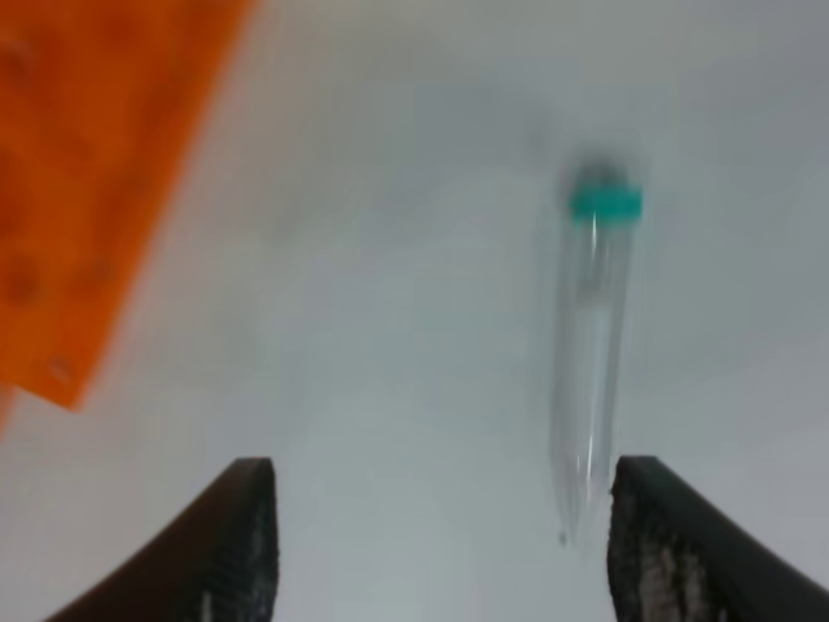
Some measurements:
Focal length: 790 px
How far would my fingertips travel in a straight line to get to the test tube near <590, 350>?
Approximately 14.4 centimetres.
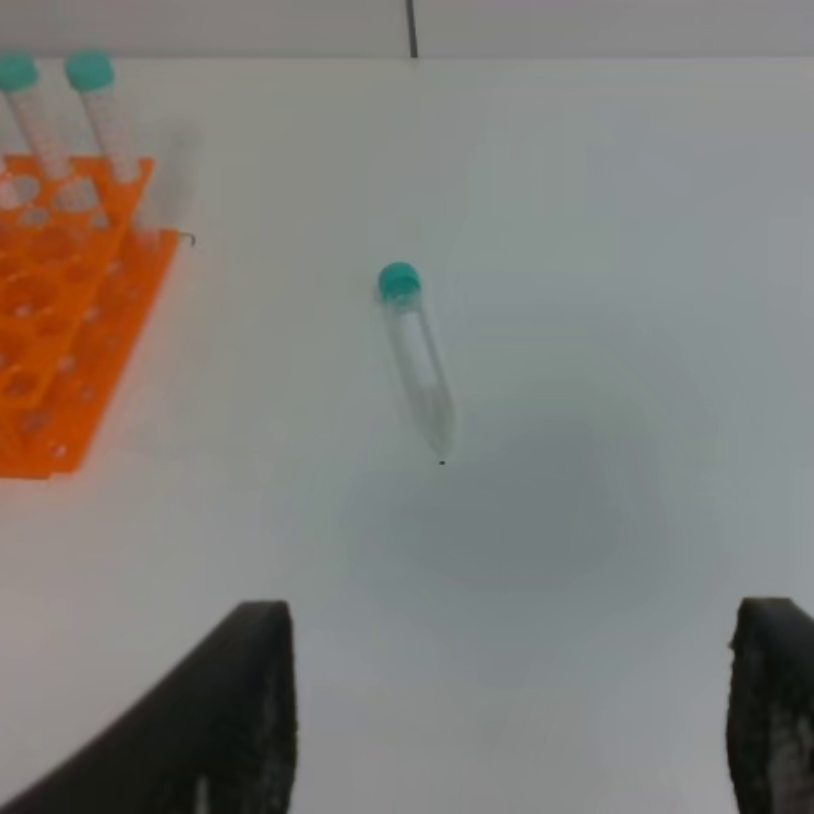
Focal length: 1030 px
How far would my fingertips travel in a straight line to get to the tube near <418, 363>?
Approximately 39.4 centimetres.
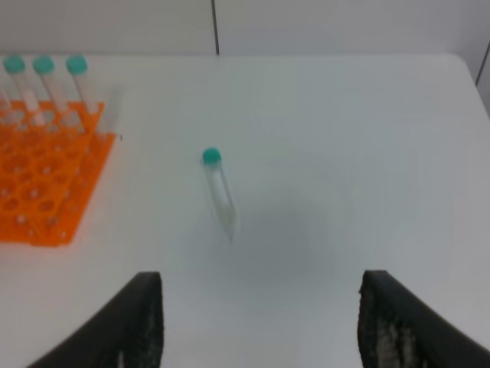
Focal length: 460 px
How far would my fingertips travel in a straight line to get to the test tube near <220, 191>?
Approximately 40.7 centimetres.
